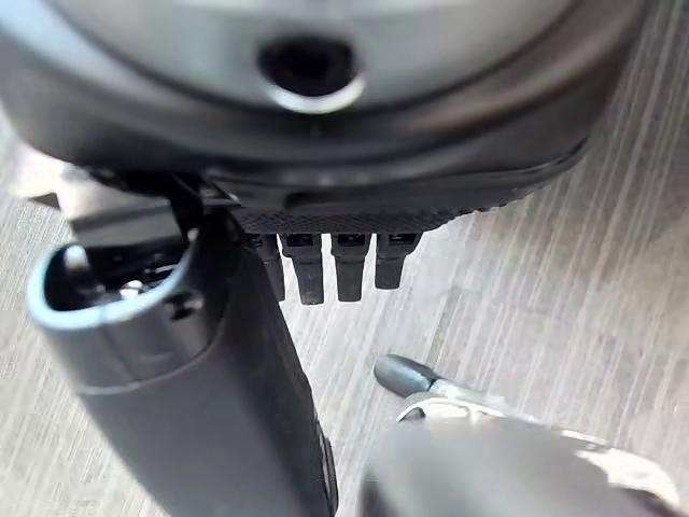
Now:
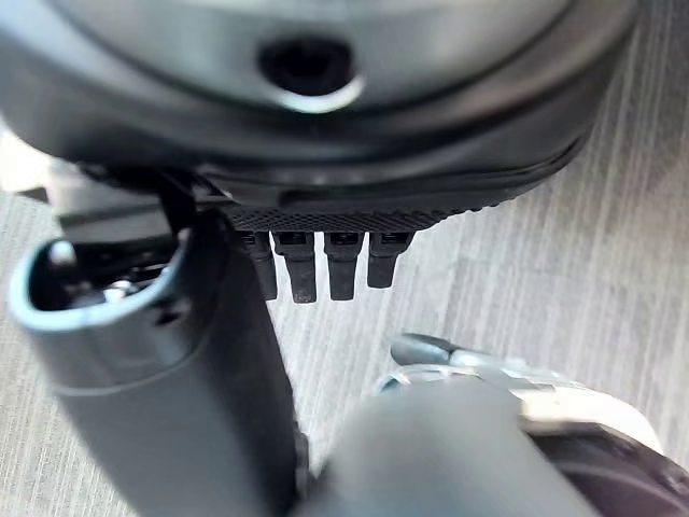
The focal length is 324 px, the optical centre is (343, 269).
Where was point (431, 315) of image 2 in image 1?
[418, 338]
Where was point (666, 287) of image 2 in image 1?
[656, 342]
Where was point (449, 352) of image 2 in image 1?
[431, 381]
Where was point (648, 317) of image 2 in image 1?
[633, 369]
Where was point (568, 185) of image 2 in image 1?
[570, 226]
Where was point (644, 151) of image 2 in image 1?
[651, 203]
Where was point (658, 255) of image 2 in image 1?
[651, 309]
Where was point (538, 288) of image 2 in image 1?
[527, 326]
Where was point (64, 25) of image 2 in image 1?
on the gripper
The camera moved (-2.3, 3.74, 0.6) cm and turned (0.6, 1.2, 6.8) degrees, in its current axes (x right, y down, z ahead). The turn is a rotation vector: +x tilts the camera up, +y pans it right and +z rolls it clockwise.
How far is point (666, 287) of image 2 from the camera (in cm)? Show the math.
Match in image 1: (656, 342)
Lens distortion: small
Without the rotation = (656, 342) rotated by (-0.6, -1.2, -6.8) degrees = (650, 308)
Parallax in y = 308 - 287 = 21 px
Pixels from centre = 308 - 269 = 39 px
Depth = (focal length * move down - pixels from centre * move ahead) / parallax = (324 * 3.74 - 39 * 0.6) / 21 = (1211.76 - 23.4) / 21 = 1188.36 / 21 = 56.6 cm
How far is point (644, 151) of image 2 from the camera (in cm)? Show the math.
Match in image 1: (651, 203)
Lens distortion: small
Without the rotation = (651, 203) rotated by (-0.6, -1.2, -6.8) degrees = (628, 173)
Parallax in y = 173 - 151 = 22 px
Pixels from centre = 173 - 269 = -96 px
Depth = (focal length * move down - pixels from centre * move ahead) / parallax = (324 * 3.74 - (-96) * 0.6) / 22 = (1211.76 - (-57.6)) / 22 = 1269.36 / 22 = 57.7 cm
